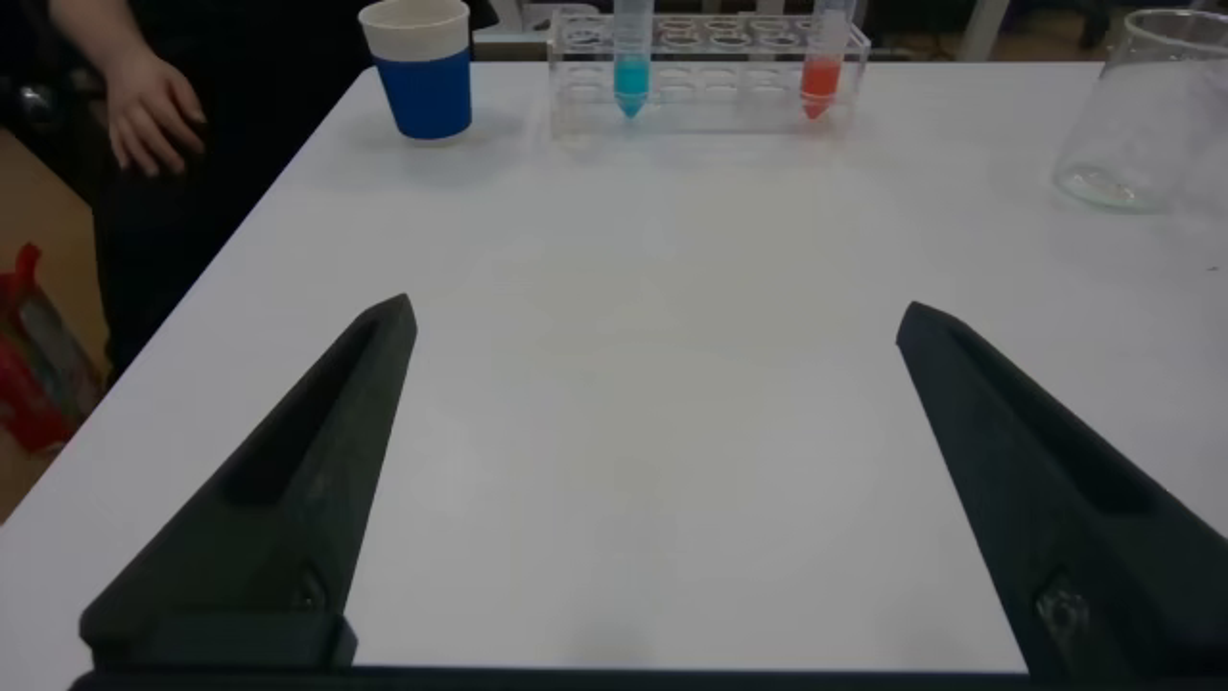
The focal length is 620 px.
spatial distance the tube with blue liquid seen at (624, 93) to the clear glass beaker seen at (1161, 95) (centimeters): 33.8
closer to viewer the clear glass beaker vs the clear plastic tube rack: clear glass beaker
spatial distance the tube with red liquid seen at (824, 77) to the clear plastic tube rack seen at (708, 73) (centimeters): 13.5
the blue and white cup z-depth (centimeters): 42.3
